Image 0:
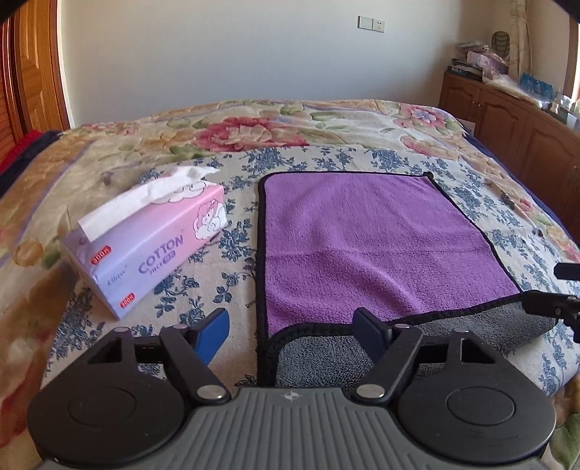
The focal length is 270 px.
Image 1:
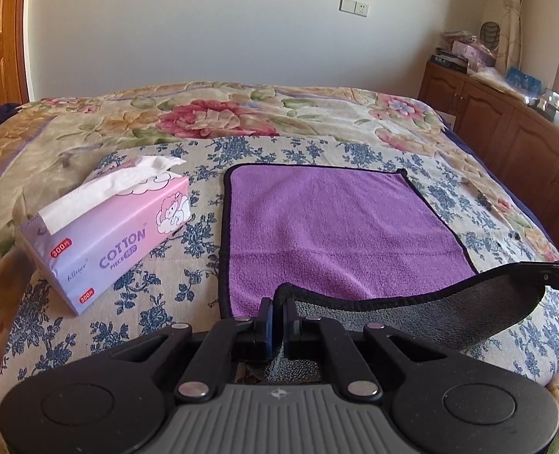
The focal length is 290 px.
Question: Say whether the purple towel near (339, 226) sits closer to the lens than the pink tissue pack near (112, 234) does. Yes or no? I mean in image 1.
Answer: No

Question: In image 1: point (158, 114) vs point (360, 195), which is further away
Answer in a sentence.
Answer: Of point (158, 114) and point (360, 195), the one farther from the camera is point (158, 114).

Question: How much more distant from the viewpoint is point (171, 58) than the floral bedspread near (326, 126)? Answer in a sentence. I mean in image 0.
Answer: Point (171, 58) is more remote from the camera than the floral bedspread near (326, 126) by 18in.

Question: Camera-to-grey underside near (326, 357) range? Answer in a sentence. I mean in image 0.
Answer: The picture puts the grey underside near (326, 357) at a depth of 7in.

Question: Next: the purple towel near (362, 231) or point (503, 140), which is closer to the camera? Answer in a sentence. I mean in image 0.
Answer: Between the purple towel near (362, 231) and point (503, 140), the one closer to the camera is the purple towel near (362, 231).

